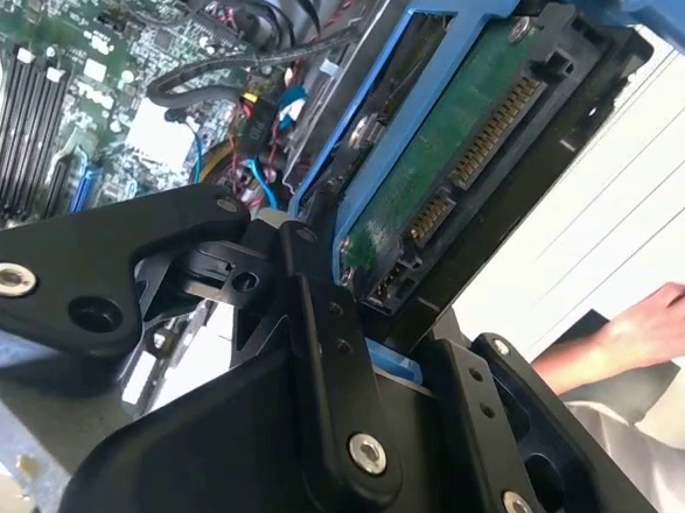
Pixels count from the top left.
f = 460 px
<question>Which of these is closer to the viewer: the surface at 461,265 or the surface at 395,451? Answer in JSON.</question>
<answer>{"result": "surface at 395,451"}</answer>
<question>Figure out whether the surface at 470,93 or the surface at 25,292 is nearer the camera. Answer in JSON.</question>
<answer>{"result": "surface at 25,292"}</answer>
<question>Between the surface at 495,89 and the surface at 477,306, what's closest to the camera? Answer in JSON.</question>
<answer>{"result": "surface at 495,89"}</answer>
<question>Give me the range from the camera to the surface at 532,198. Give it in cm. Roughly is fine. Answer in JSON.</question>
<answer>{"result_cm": 10}</answer>
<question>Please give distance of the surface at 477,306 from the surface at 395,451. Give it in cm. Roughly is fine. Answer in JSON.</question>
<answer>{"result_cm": 43}</answer>
